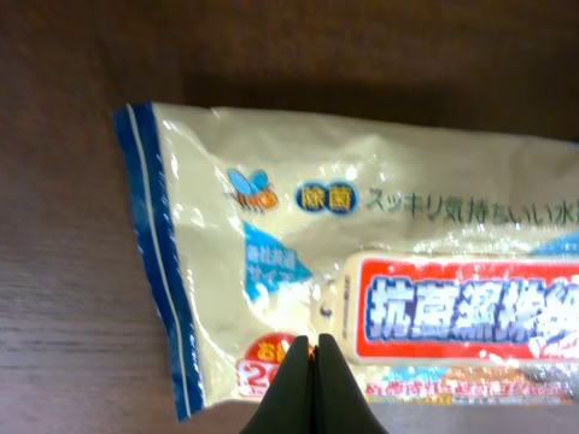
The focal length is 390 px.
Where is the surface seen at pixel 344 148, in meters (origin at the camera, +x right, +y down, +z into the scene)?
(0.017, -0.021, 0.120)

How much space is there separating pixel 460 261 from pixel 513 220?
22 millimetres

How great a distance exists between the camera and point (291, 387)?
70mm

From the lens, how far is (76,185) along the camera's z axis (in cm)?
14.8

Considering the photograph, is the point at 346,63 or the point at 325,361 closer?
the point at 325,361

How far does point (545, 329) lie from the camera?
0.139m

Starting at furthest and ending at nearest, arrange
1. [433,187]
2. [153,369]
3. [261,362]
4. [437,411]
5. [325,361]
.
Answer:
[437,411] > [153,369] > [261,362] > [433,187] > [325,361]

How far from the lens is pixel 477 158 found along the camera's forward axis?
0.123 m

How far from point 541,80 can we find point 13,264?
21.4 cm

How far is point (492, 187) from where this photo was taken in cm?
12.2

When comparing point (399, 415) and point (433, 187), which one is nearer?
point (433, 187)

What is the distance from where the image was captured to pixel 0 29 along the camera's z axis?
0.127 metres

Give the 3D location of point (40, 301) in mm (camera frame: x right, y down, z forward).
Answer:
(-102, 35, 168)

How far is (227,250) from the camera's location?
13.8 cm

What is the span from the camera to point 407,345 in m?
0.143

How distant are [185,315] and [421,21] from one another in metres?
0.136

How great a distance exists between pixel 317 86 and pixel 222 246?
6.5 centimetres

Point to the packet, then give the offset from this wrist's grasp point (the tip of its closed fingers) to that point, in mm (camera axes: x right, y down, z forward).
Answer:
[437, 241], offset (43, -26, 32)
